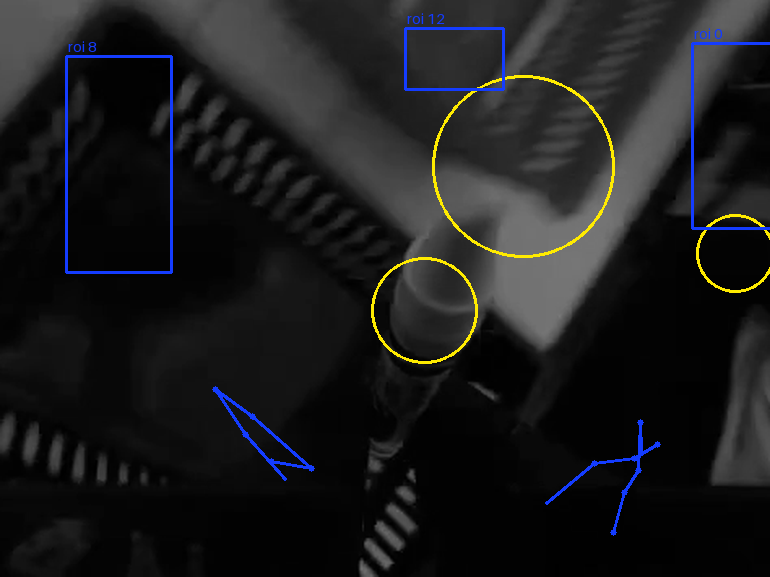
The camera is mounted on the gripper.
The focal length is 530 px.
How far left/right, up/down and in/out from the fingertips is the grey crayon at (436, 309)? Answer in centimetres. right 0.1, then up 3.1, then back 3.8
